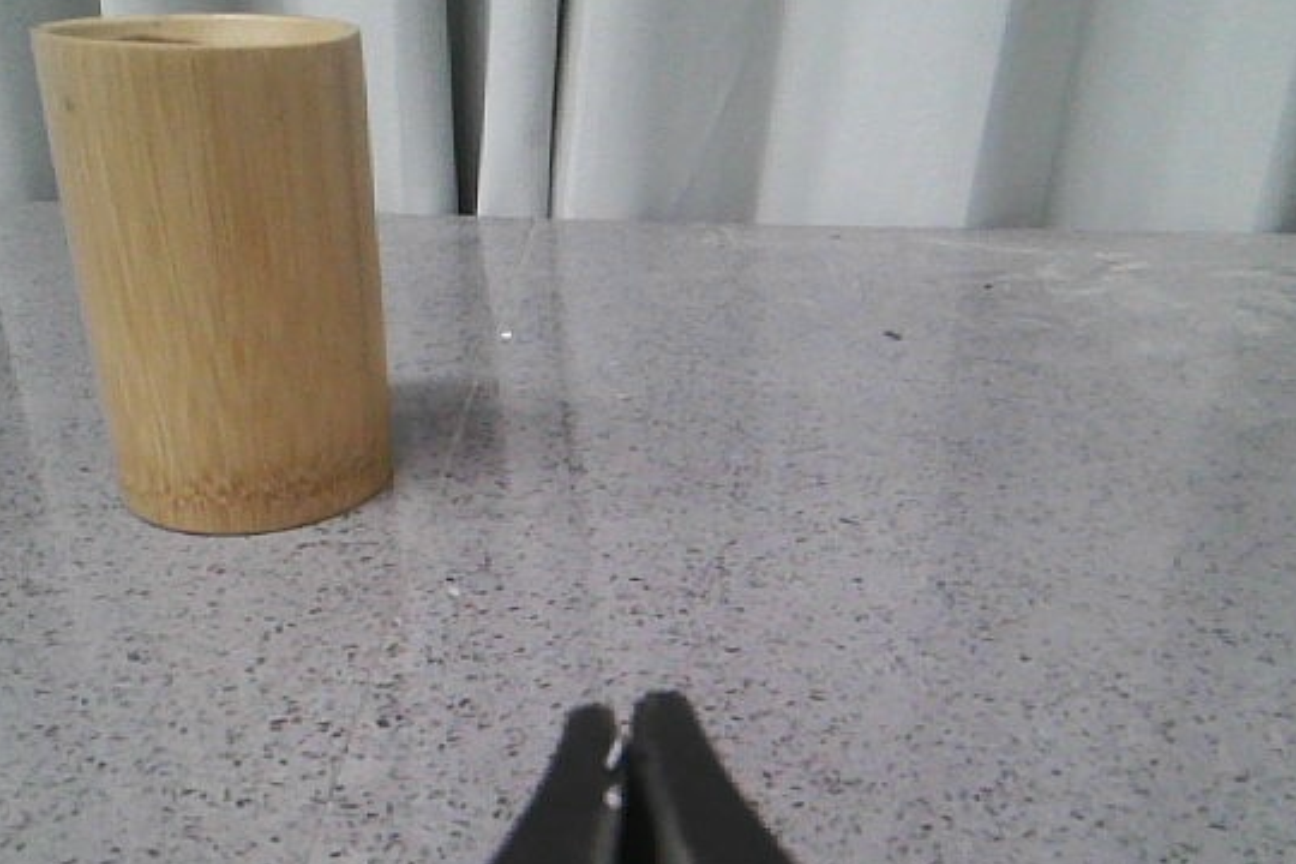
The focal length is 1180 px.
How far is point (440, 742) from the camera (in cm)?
24.8
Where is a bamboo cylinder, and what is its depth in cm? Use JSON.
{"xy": [205, 133], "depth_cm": 28.2}
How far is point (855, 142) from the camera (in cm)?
67.3
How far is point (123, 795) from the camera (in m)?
0.23
